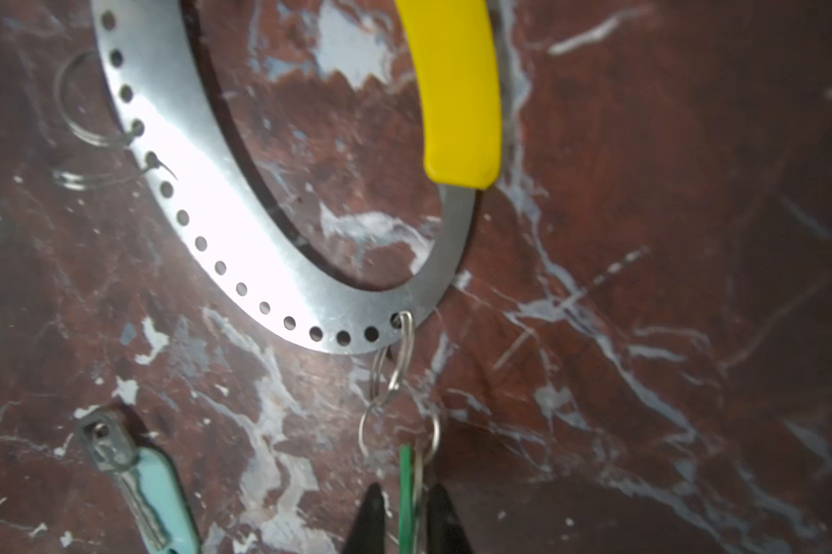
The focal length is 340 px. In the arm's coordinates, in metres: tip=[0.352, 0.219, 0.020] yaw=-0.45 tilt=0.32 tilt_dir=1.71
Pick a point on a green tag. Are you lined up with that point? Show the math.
Green tag: at (405, 523)
Going straight down, the gripper lands at: (403, 473)
Offset right in the picture ≈ 0.004 m
Offset up in the picture ≈ 0.010 m (measured in the arm's xy plane; from this camera angle, the point appears below the landing spot)
Picture right, in the arm's axes = (cos(yaw), sin(yaw)) = (cos(-0.45), sin(-0.45)) = (0.900, -0.435)
Picture up, in the arm's axes = (-sin(yaw), cos(yaw)) = (0.435, 0.900)
Move = offset right × picture right + offset up × picture up = 0.004 × (0.900, -0.435) + 0.010 × (0.435, 0.900) = (0.008, 0.007) m
New position = tip + move = (0.352, 0.219) + (0.008, 0.007) = (0.360, 0.226) m
Length of the move = √(0.008² + 0.007²) = 0.011 m
Lined up (within 0.02 m)? 0.011 < 0.02, so yes
